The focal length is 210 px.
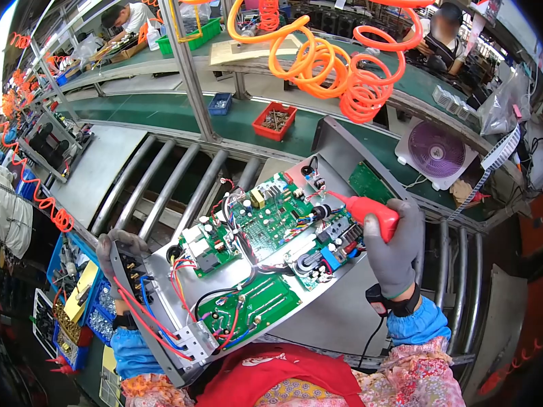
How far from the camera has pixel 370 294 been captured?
0.32 m

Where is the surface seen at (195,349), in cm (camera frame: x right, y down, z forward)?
(-10.0, 20.0, 21.8)

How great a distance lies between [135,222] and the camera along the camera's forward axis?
100.0cm

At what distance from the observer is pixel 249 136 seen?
88.1 centimetres

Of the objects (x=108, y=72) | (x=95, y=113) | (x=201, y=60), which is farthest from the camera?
(x=95, y=113)

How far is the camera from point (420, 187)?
755 millimetres

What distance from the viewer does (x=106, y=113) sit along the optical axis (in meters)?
1.09

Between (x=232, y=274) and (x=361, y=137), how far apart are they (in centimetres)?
85.2

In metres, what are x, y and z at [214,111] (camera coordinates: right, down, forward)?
(-0.275, -0.451, 0.929)

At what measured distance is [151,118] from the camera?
99.4 centimetres

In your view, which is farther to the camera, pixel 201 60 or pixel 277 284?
pixel 201 60

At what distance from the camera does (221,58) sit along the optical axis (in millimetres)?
487

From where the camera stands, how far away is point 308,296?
13.84 inches

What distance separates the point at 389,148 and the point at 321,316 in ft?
2.54

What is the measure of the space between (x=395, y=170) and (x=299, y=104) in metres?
0.56

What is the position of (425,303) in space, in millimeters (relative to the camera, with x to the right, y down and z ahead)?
(273, 177, 260)

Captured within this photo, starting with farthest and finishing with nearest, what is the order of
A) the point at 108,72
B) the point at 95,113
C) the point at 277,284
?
the point at 95,113, the point at 108,72, the point at 277,284

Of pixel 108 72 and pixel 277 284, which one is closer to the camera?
pixel 277 284

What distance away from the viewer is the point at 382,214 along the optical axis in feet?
0.87

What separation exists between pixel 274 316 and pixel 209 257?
15.7 cm

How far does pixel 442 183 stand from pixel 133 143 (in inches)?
61.66

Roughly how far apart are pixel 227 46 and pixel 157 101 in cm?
81.2
